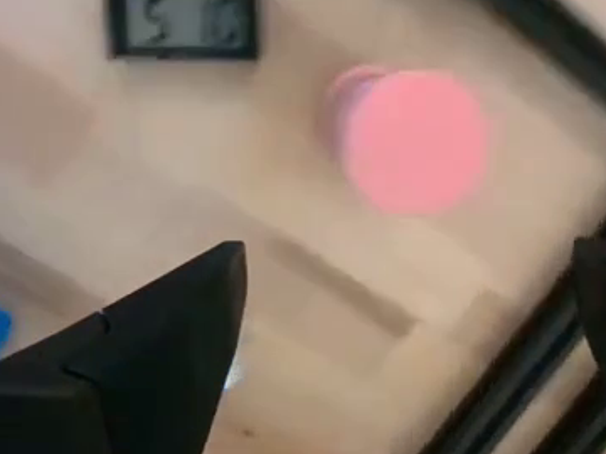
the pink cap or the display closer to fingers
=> the pink cap
